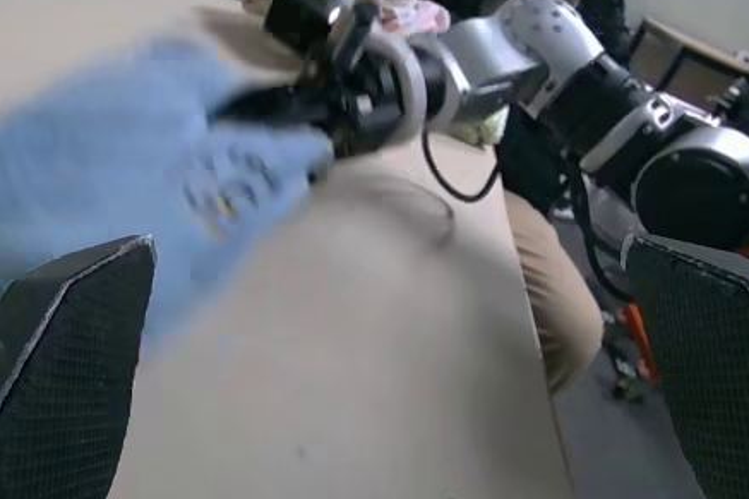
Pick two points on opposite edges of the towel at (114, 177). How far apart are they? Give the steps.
True span ≈ 11.4 cm
Endpoints: (34, 98), (220, 283)
Apparent span = √((220 − 34)² + (283 − 98)²) = 262 px
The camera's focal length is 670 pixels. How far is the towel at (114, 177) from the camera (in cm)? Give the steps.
Depth = focal length × true span / apparent span = 670 × 11.4 / 262 = 29.2 cm
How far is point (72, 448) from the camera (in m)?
0.072
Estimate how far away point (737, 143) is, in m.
0.372
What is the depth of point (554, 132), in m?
0.428
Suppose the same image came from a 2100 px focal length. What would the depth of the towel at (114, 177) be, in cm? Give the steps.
Depth = focal length × true span / apparent span = 2100 × 11.4 / 262 = 91.4 cm
